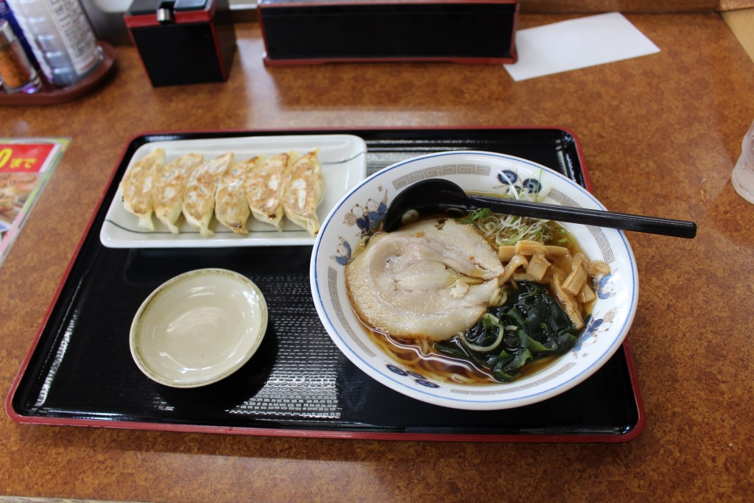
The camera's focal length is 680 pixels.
Measured along its longest side, the black soup spoon is about 8 inches.
As for the white paper napkin and the black soup spoon, the farther away is the white paper napkin.
Tip to tip, the white rectangular plate measures about 9 inches.
The actual length of the black lacquer tray is close to 16 inches.
The width across the chashu pork slice located at (424, 280) works out to 4 inches.
The depth of the black lacquer tray is 18 inches.
